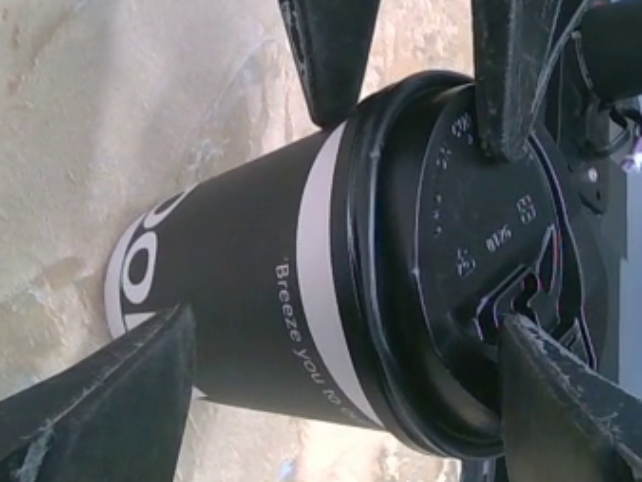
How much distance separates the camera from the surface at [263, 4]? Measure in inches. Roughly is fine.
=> about 11 inches
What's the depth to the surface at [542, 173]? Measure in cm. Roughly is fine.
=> about 18 centimeters
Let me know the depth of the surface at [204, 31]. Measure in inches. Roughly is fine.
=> about 10 inches
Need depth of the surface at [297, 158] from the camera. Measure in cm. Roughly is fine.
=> about 17 centimeters
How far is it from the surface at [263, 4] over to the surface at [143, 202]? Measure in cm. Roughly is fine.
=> about 10 centimeters
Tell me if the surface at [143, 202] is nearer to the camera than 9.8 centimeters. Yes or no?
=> no
